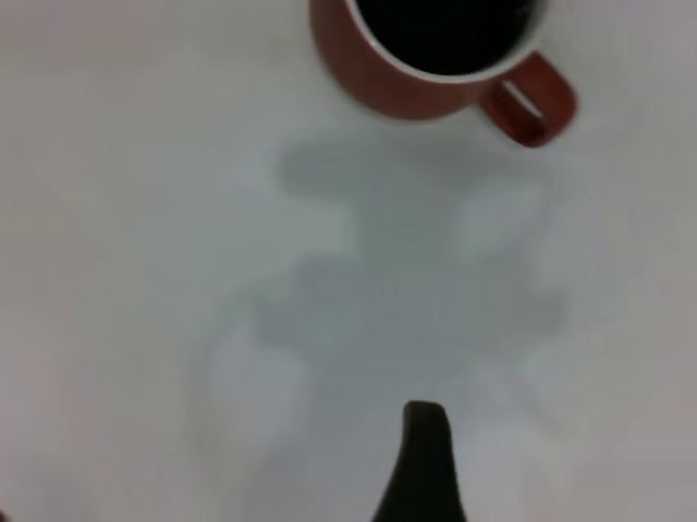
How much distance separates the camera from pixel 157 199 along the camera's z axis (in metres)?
0.330

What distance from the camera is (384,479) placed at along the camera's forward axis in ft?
1.185

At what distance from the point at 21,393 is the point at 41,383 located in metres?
0.011

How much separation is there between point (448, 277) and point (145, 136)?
0.170 meters

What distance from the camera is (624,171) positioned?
356 mm

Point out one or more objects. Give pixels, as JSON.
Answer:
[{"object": "cup", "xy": [403, 82]}]

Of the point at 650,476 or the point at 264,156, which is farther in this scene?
the point at 650,476

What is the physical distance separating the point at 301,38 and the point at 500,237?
145mm

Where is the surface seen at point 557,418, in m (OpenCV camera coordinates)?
(0.118, 0.084, 0.368)

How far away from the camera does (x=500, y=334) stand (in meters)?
0.358

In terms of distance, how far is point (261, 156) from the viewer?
33.3 centimetres

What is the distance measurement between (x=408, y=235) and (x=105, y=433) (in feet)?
0.611

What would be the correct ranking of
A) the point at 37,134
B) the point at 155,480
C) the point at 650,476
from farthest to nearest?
the point at 650,476
the point at 155,480
the point at 37,134

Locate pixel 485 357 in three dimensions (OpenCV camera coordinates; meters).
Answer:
(0.077, 0.049, 0.359)

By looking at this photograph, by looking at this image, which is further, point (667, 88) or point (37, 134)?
point (667, 88)

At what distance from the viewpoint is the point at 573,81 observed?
347 mm

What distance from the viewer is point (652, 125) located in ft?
1.165

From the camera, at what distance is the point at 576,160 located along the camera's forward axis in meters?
0.352
